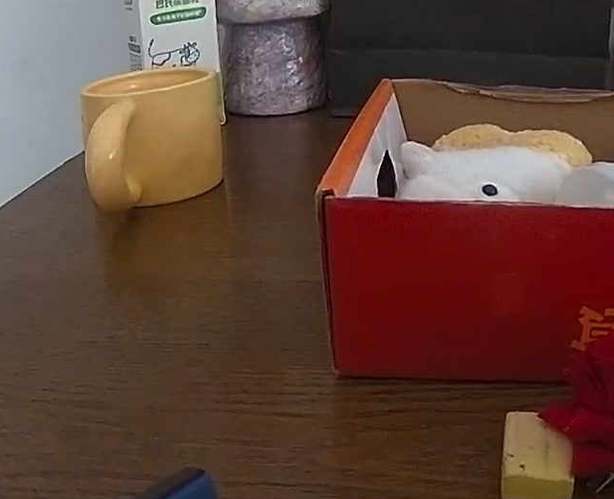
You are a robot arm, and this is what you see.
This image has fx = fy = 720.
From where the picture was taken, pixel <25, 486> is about 8.7 inches away.
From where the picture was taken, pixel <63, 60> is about 32.4 inches away.
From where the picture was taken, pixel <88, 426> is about 9.9 inches away.
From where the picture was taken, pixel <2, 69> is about 33.3 inches away.
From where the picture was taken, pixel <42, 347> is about 12.1 inches away.
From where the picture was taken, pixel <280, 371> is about 10.8 inches away.
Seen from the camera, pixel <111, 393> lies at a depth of 10.6 inches.
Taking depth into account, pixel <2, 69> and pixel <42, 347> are 26.2 inches apart.
